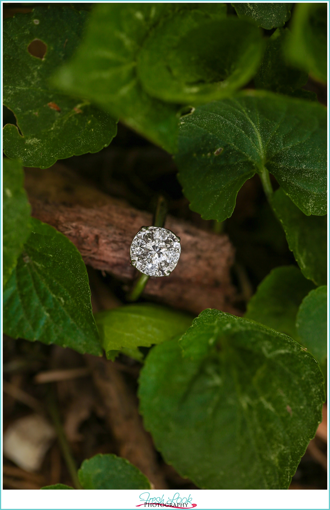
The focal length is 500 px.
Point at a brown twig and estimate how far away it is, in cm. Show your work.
Position in the image: (117, 234)
Opposite edges: (25, 183), (233, 293)
Size in the image = sqrt((233 - 25)^2 + (293 - 183)^2) = 235 px
True size: about 4.4 cm
Depth = focal length * true size / size in the image = 500 * 4.4 / 235 = 9.4 cm
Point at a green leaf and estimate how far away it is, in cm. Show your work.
Position in the image: (232, 403)
Opposite edges: (147, 360), (307, 441)
Size in the image = sqrt((307 - 147)^2 + (441 - 360)^2) = 179 px
True size: about 2.8 cm
Depth = focal length * true size / size in the image = 500 * 2.8 / 179 = 7.8 cm
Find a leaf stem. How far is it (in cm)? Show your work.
Position in the image: (63, 440)
Opposite edges: (49, 392), (77, 488)
Size in the image = sqrt((77 - 49)^2 + (488 - 392)^2) = 100 px
True size: about 2.2 cm
Depth = focal length * true size / size in the image = 500 * 2.2 / 100 = 11.0 cm
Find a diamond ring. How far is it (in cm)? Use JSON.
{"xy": [155, 251], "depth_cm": 8.1}
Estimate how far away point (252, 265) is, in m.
0.11
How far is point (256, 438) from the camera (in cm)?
7.6
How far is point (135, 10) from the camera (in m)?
0.06
